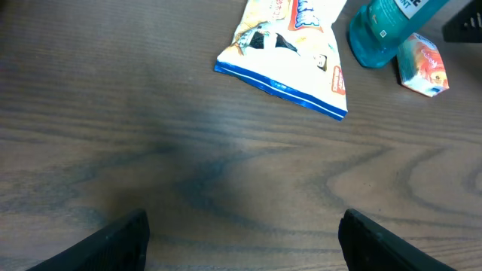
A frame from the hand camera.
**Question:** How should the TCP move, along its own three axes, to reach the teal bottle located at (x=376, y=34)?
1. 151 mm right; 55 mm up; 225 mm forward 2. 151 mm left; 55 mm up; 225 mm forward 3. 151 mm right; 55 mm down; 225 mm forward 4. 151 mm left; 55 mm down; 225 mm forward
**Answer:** 1

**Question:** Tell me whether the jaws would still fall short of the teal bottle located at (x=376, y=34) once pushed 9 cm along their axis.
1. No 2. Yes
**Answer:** 2

